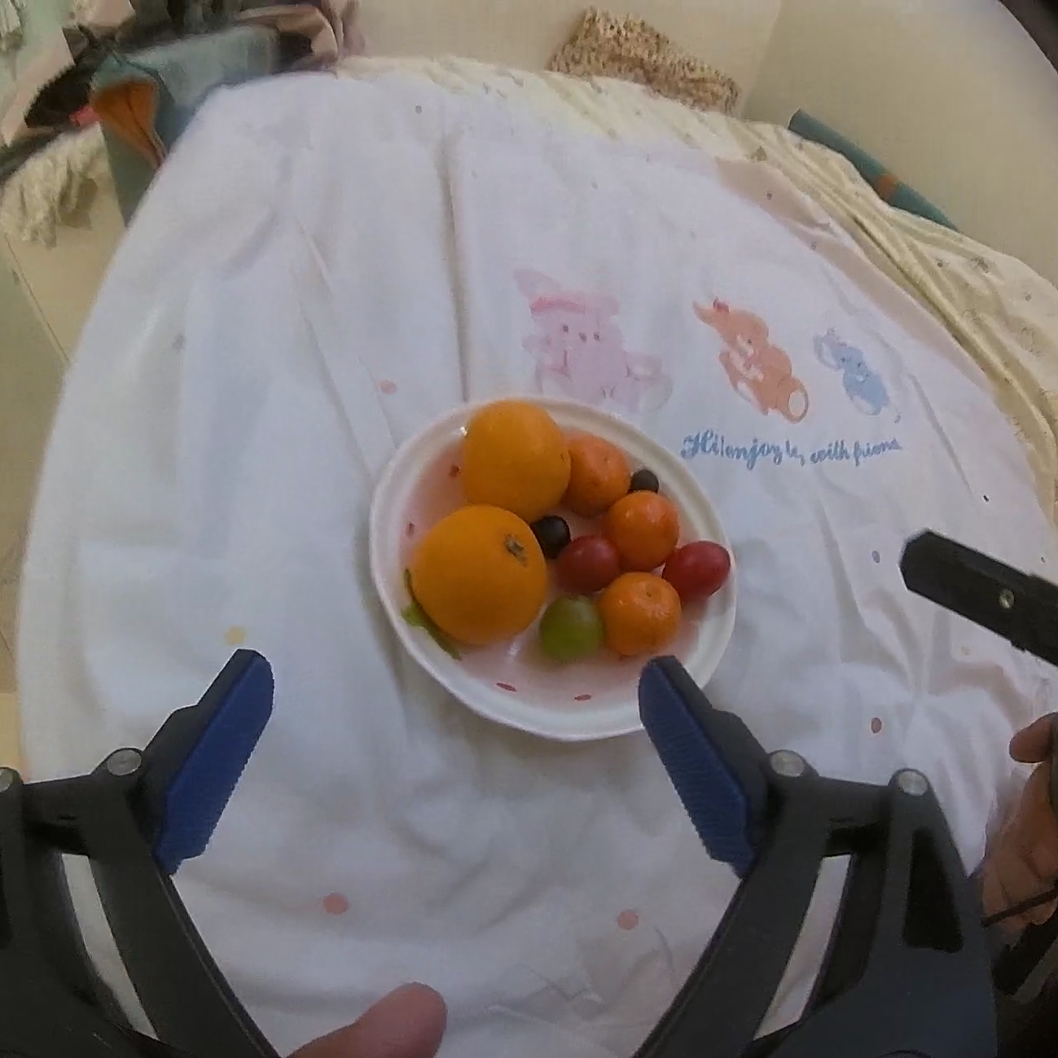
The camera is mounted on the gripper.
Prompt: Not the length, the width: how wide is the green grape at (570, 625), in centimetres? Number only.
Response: 3.1

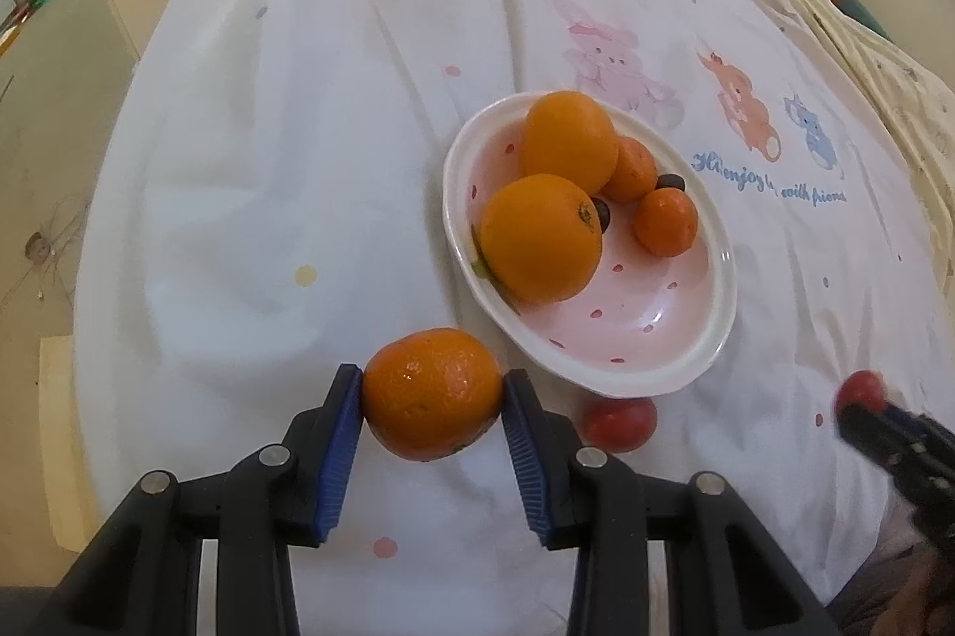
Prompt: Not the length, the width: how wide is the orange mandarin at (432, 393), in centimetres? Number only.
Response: 4.0

